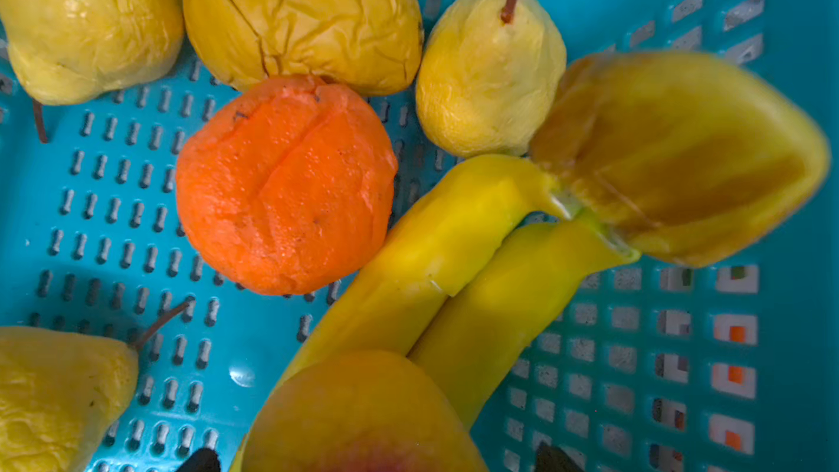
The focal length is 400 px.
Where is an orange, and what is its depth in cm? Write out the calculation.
Location: (285, 184)
Edges: (189, 239), (387, 136)
Size in pixels = sqrt((387 - 189)**2 + (239 - 136)**2) = 223 px
Real size ~ 6.4 cm
Depth = focal length * real size / size in pixels = 400 * 6.4 / 223 = 11.5 cm
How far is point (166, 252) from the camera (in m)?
0.15
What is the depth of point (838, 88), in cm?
7.9
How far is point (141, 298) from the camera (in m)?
0.15
